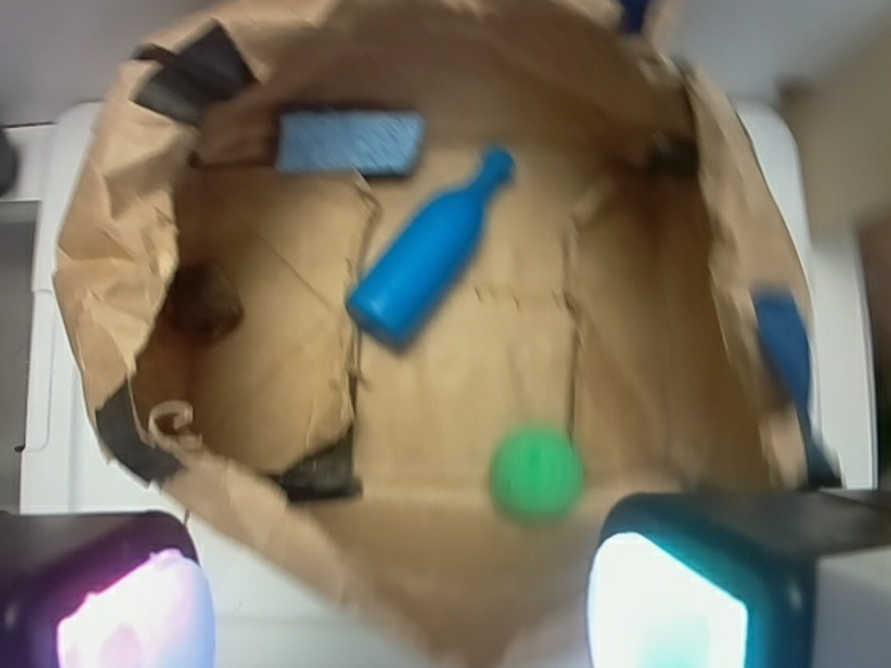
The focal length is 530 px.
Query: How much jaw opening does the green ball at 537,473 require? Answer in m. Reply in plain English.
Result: The estimated width of the green ball at 537,473 is 0.039m.
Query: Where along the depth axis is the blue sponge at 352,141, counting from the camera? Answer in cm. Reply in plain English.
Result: The distance between the lens and the blue sponge at 352,141 is 25.9cm.
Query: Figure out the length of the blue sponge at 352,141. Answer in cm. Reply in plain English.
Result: The maximum extent of the blue sponge at 352,141 is roughly 7.0cm.
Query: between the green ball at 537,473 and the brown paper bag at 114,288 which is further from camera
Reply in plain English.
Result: Of the green ball at 537,473 and the brown paper bag at 114,288, the camera is farther from the green ball.
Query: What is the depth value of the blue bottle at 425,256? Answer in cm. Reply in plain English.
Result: Measured from the camera, the blue bottle at 425,256 is 24.3cm away.
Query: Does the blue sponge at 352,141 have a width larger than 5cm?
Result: no
